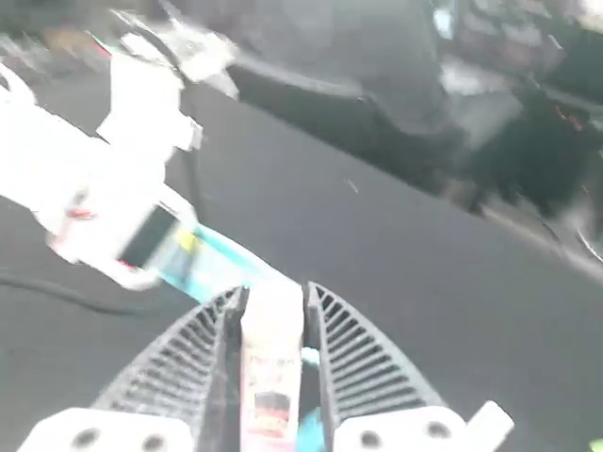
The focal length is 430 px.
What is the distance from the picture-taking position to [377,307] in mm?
401

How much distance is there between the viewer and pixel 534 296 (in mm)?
413

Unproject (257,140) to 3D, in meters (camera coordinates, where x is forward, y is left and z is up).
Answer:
(0.565, 0.052, 0.109)

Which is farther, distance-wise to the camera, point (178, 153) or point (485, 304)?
point (178, 153)

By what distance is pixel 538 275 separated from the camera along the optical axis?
0.429 meters

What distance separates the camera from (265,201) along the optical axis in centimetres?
49.0

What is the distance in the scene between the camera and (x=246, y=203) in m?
0.487

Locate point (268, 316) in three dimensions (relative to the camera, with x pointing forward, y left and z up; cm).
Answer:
(12.1, 0.8, -2.7)

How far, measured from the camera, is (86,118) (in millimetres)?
590

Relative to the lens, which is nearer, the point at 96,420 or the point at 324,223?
the point at 96,420

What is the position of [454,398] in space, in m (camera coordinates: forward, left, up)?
(0.346, -0.127, -0.142)

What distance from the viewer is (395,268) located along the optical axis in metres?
0.431

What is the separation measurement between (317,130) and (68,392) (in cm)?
41.4

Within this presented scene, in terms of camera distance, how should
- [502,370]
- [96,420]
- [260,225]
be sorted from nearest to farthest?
1. [96,420]
2. [502,370]
3. [260,225]

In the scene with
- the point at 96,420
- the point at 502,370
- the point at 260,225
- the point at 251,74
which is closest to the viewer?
the point at 96,420

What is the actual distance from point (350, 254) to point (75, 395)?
274 millimetres

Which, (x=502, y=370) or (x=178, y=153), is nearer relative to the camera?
(x=502, y=370)

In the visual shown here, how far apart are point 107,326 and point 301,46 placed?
46.4 centimetres

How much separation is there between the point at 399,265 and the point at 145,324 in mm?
250

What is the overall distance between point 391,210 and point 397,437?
0.423 metres

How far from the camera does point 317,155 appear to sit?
0.547m

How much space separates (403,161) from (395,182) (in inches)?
2.11

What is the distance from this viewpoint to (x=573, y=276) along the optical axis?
0.429m
